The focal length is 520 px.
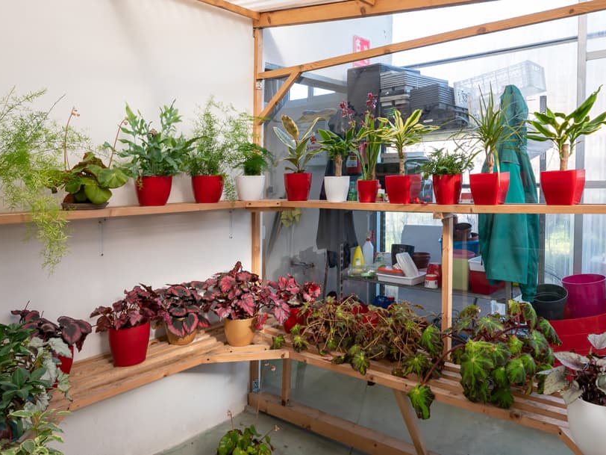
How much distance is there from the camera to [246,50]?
131 inches

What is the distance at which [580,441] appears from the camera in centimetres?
159

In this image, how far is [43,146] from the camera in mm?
2479

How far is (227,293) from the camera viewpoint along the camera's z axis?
9.51ft

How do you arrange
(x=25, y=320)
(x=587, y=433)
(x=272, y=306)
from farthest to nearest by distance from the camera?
(x=272, y=306) > (x=25, y=320) > (x=587, y=433)

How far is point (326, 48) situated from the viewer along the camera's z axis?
321cm

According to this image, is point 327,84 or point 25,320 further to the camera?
point 327,84

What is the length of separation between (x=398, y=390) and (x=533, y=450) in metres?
0.85

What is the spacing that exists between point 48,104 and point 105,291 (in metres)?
0.96

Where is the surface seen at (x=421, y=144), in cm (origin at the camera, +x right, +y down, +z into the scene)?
(62, -44, 266)

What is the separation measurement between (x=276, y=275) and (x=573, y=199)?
6.46 ft

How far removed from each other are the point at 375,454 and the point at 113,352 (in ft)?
4.84

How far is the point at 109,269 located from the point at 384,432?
1753mm

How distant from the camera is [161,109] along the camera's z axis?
2.93 metres

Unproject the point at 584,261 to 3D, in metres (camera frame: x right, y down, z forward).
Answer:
(1.26, 0.15, 2.18)

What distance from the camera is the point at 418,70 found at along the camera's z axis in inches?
107

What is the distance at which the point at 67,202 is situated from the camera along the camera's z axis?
96.9 inches

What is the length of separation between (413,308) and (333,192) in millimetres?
768

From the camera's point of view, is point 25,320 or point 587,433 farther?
point 25,320

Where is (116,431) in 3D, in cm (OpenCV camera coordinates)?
(-98, 108, 286)

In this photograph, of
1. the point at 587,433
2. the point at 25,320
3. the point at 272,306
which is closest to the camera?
the point at 587,433

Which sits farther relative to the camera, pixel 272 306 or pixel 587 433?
pixel 272 306

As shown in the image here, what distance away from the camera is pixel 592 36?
2.14 metres
